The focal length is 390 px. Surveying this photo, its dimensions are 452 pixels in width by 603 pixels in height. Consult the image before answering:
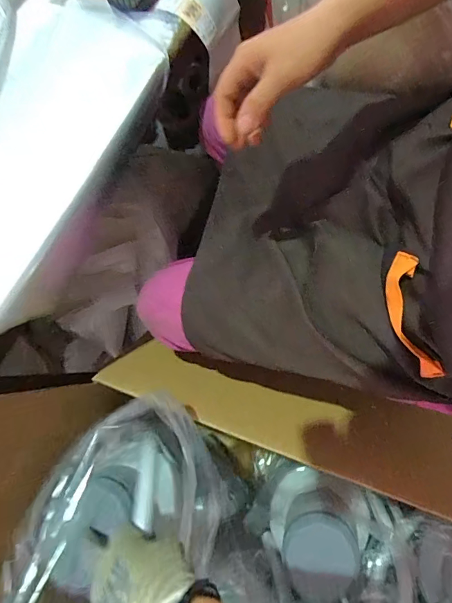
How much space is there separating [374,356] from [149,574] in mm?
282

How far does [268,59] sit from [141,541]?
44.9 cm

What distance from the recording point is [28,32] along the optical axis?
0.463m

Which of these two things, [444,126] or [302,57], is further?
[444,126]

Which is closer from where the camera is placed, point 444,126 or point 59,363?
point 444,126

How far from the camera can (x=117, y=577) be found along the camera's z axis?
1.302ft

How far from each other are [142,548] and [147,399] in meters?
0.135

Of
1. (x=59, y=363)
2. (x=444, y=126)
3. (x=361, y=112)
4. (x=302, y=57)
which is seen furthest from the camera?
(x=59, y=363)

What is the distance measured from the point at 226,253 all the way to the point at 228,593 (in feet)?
1.404

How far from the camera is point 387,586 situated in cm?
60.3

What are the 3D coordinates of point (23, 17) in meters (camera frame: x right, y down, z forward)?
(-0.237, -0.346, 0.444)

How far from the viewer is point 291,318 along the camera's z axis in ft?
1.490

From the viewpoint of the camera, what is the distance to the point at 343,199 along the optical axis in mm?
458

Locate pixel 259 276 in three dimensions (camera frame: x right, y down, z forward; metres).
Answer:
(0.048, -0.040, 0.476)

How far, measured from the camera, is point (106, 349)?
0.725 m

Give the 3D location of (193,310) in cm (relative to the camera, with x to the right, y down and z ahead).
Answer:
(-3.2, 0.0, 49.3)

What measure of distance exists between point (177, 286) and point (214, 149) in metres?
0.218

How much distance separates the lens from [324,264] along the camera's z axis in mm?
461

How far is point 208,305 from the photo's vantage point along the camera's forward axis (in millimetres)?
488

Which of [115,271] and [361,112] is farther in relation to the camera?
[115,271]

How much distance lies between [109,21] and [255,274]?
0.365 metres

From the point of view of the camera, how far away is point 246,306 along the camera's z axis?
0.474m

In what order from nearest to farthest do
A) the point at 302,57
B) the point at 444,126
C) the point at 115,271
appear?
the point at 302,57, the point at 444,126, the point at 115,271
